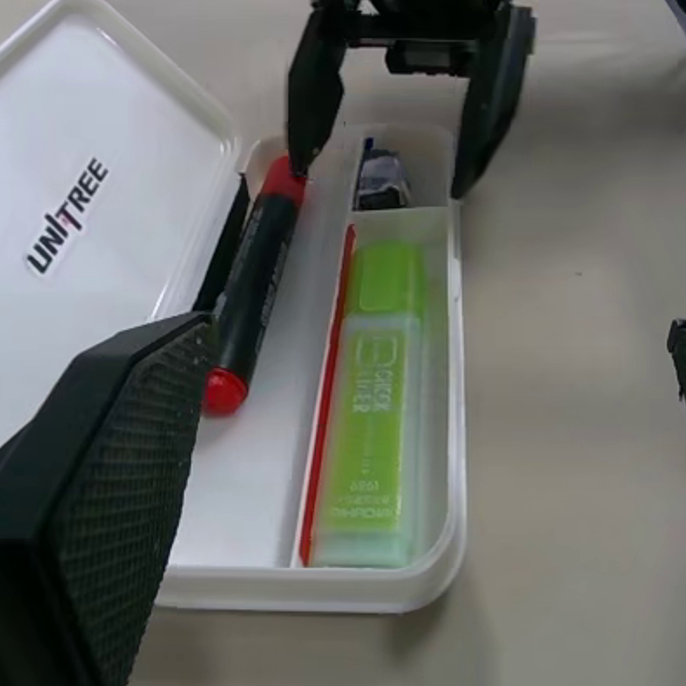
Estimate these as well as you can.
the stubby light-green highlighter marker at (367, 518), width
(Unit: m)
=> around 0.026 m
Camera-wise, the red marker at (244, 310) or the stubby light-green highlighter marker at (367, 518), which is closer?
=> the stubby light-green highlighter marker
